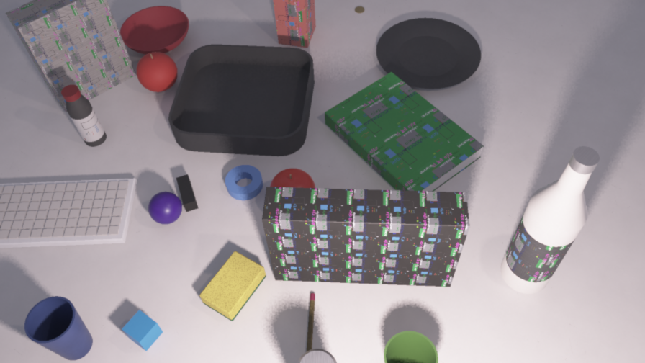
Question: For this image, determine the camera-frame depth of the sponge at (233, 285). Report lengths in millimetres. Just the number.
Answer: 912

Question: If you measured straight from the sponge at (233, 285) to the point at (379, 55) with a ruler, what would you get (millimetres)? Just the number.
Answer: 592

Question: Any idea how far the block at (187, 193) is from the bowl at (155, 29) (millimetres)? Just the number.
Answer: 486

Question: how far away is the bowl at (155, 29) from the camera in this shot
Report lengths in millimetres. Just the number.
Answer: 1320

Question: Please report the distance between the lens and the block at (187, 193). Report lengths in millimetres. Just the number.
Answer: 1027

